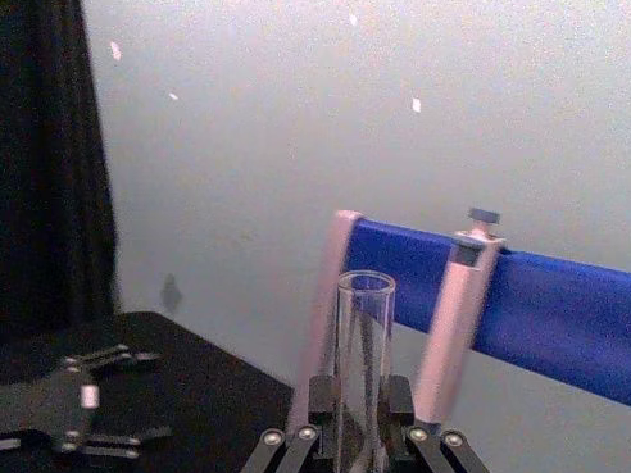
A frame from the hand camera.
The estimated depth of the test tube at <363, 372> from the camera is 139 mm.
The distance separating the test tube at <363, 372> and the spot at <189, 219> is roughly 689 mm.
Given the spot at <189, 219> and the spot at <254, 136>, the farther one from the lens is the spot at <189, 219>.
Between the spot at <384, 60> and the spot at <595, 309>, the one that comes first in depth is the spot at <595, 309>.
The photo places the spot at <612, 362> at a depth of 264 mm.
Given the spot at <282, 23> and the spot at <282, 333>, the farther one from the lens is the spot at <282, 333>.
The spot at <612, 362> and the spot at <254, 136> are 491 mm apart.
